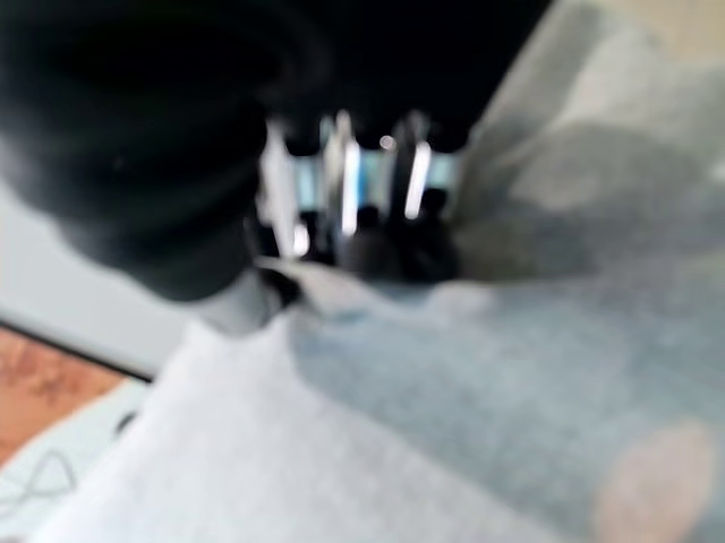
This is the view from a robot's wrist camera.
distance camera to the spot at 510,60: 7.0 cm
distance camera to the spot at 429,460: 9.8 cm
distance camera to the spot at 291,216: 11.3 cm
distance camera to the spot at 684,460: 8.7 cm
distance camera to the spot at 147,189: 6.0 cm
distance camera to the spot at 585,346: 10.4 cm
